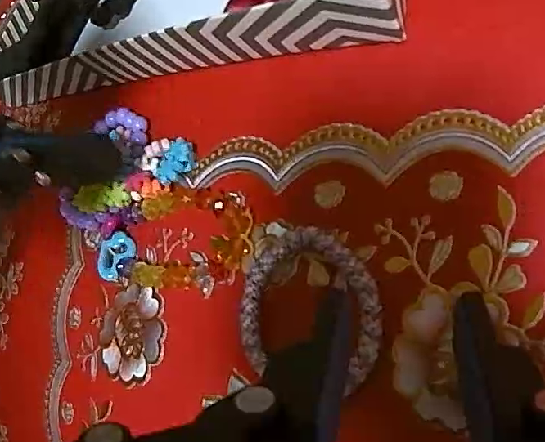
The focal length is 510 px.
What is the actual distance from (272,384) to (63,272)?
20.8 cm

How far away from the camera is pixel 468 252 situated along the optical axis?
0.154m

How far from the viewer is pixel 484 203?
0.155 meters

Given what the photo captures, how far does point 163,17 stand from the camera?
285 millimetres

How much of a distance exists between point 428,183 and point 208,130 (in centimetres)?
11.1

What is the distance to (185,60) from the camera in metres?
0.243

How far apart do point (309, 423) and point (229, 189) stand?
0.144 meters

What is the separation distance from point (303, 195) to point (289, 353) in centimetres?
10.0

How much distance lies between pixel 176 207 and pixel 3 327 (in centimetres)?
16.5

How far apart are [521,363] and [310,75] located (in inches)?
6.22

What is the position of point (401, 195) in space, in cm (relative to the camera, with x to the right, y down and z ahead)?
(4.5, -0.9, 17.2)

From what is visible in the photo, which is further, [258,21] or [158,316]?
[158,316]

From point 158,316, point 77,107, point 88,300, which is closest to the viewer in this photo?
point 158,316

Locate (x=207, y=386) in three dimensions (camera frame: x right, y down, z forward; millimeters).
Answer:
(-28, 66, 193)

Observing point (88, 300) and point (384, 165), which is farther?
point (88, 300)

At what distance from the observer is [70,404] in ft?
0.771

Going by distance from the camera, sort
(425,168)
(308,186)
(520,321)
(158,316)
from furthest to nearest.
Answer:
(158,316) → (308,186) → (425,168) → (520,321)

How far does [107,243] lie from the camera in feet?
0.775

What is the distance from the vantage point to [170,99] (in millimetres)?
256

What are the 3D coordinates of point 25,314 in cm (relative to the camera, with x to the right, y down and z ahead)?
(-15.3, 5.8, 27.6)

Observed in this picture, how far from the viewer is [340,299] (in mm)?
117

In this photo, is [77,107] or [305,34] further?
[77,107]

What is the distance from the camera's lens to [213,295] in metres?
0.204
